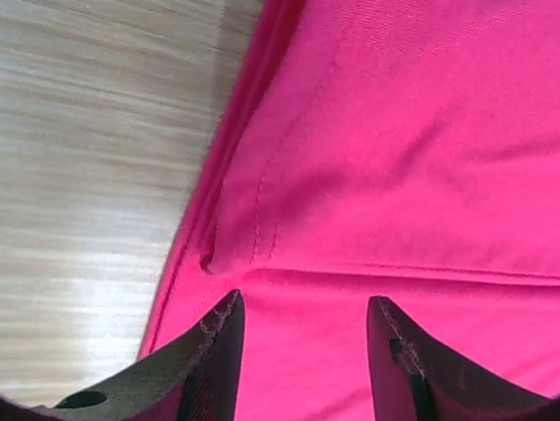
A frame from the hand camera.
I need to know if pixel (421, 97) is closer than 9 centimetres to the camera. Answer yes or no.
No

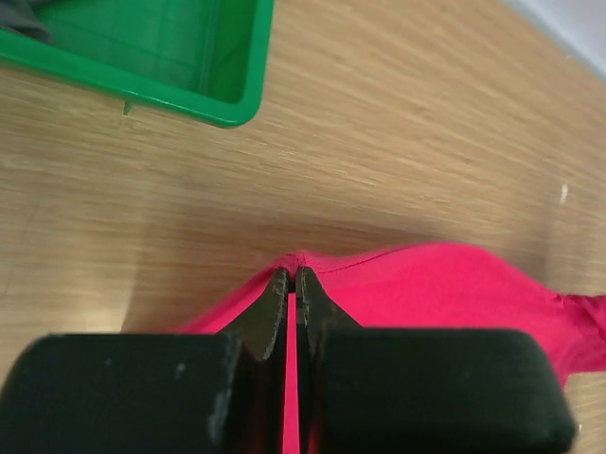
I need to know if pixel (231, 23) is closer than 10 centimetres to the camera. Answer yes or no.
No

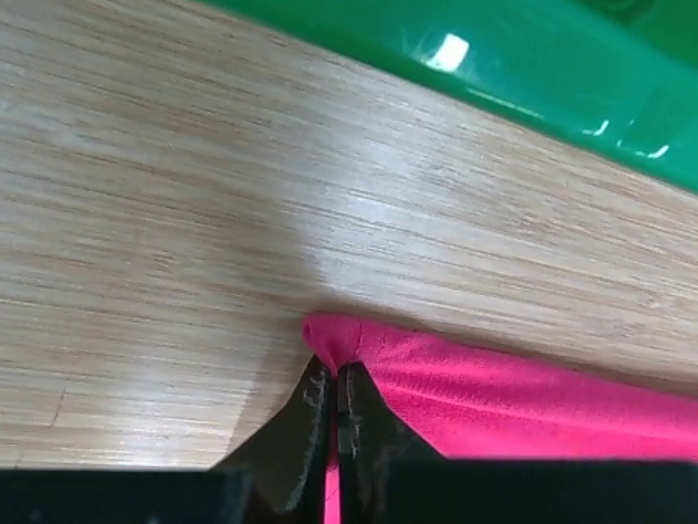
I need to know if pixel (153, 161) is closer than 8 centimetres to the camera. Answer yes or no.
No

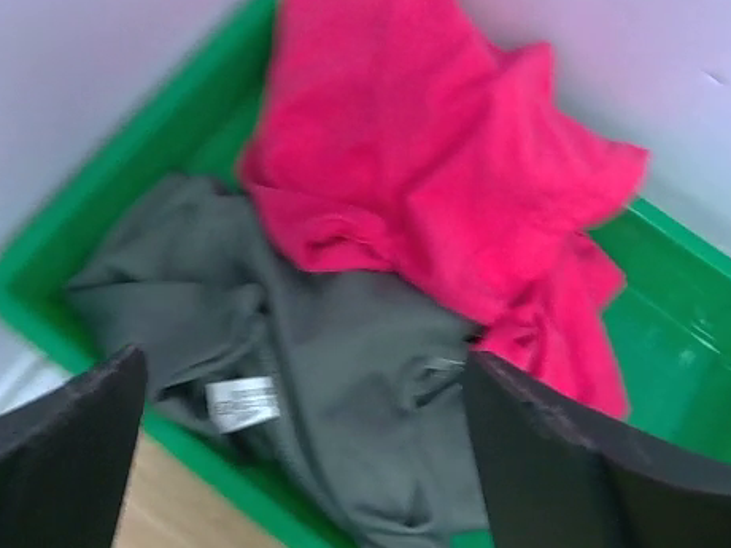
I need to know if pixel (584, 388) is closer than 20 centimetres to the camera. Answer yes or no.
No

